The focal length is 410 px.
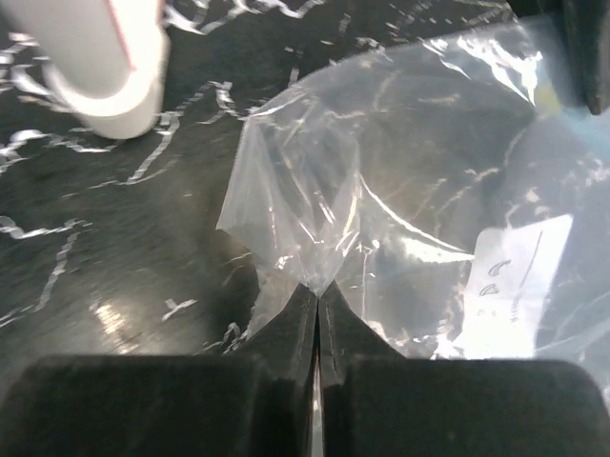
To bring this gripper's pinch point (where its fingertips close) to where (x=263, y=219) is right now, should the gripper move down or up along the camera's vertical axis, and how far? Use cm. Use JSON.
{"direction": "up", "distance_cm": 2.5}

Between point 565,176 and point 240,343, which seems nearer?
point 240,343

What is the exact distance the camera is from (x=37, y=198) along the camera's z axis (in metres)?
0.19

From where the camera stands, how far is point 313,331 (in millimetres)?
97

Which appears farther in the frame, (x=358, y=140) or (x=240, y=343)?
(x=358, y=140)

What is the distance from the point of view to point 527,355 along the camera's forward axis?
0.796 feet

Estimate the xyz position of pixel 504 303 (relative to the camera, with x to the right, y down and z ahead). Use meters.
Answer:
(0.119, 0.045, 0.240)

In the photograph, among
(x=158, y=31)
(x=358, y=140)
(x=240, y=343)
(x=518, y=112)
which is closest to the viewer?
(x=158, y=31)

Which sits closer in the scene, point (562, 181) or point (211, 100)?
point (211, 100)

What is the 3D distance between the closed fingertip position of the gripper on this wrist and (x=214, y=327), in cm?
7.7

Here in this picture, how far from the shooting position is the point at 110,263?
0.19 m

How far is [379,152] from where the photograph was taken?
228mm

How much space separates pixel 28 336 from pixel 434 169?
218mm

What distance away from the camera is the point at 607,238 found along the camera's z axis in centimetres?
26.0

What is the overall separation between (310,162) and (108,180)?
0.321 feet

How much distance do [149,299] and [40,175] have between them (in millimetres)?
73

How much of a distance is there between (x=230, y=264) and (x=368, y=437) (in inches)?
7.09

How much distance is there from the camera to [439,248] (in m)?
0.23

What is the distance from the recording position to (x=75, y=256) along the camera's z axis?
190 mm

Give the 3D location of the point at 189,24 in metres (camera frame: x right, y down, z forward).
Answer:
(-0.058, -0.102, 0.208)

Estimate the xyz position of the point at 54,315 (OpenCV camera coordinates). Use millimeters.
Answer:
(-111, 39, 187)

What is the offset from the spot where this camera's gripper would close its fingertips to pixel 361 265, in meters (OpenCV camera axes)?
(0.026, -0.001, 0.073)

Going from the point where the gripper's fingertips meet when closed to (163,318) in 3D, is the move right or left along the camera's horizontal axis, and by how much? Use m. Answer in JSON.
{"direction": "left", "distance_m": 0.071}

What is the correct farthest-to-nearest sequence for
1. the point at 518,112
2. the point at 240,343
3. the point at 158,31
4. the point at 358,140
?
the point at 518,112 > the point at 358,140 > the point at 240,343 > the point at 158,31

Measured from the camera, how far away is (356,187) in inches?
8.80

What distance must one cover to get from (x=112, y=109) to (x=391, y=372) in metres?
0.15

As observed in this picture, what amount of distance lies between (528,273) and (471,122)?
9.8 cm
